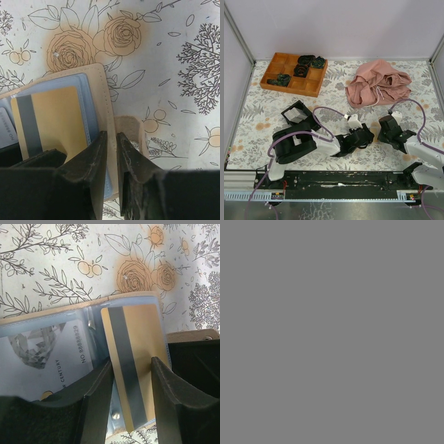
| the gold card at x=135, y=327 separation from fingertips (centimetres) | 2.6 |
